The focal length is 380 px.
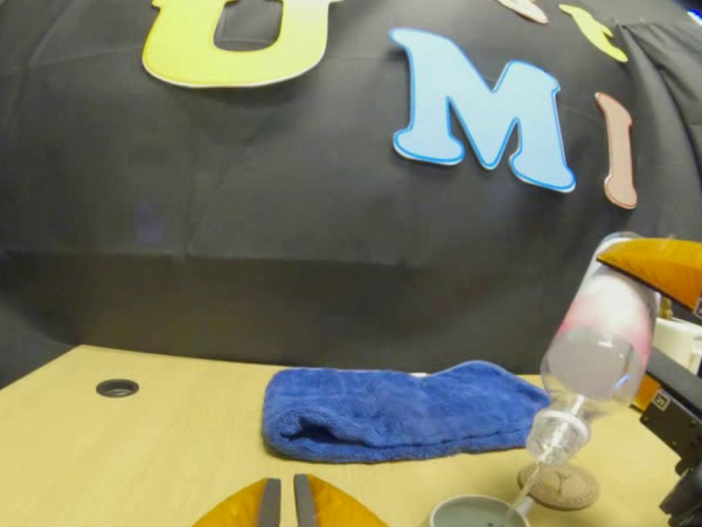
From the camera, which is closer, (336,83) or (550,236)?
(336,83)

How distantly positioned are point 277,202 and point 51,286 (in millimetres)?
413

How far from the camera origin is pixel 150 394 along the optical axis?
39.9 cm

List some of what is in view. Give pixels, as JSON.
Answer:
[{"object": "water bottle", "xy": [593, 352]}]

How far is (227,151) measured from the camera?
1.741 feet

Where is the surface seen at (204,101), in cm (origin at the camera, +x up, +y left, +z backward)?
(30.6, 21.6, -51.7)

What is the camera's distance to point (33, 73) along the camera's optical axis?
1.389ft

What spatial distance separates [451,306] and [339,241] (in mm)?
229

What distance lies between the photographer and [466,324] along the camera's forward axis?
629 mm

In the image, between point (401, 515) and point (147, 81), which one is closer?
point (401, 515)

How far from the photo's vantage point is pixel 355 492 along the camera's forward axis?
0.876 feet

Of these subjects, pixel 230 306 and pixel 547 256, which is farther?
pixel 547 256

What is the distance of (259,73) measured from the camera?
0.526 meters

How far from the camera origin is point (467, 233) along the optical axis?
2.012 feet

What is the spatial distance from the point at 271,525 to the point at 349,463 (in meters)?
0.272

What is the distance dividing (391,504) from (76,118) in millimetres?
747

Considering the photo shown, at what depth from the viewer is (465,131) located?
1.976 feet

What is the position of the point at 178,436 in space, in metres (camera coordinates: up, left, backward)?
(-0.199, 0.173, -0.313)
